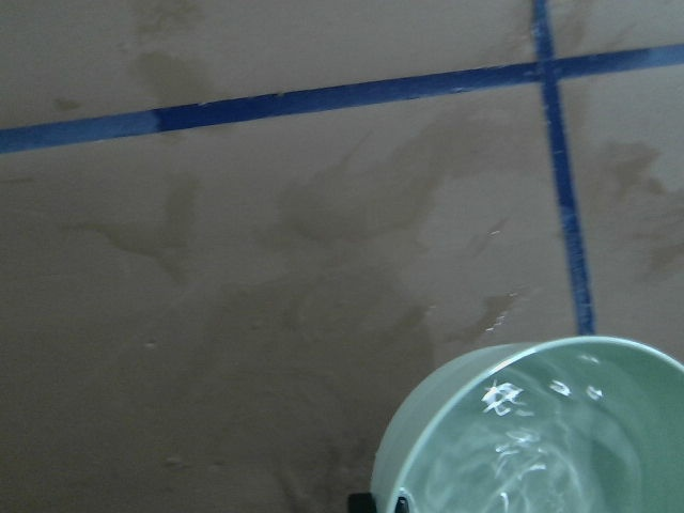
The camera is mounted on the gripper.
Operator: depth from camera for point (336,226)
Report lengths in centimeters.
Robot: Close to 23.0 cm.
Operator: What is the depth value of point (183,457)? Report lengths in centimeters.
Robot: The camera is 22.3 cm from point (183,457).
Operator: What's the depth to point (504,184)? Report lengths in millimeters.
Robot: I'd estimate 242 mm.
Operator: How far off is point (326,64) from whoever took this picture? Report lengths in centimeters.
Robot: Around 22.4 cm.
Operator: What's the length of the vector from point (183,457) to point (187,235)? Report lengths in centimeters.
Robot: Just about 10.0 cm.
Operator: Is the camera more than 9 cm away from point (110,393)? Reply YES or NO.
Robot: YES.
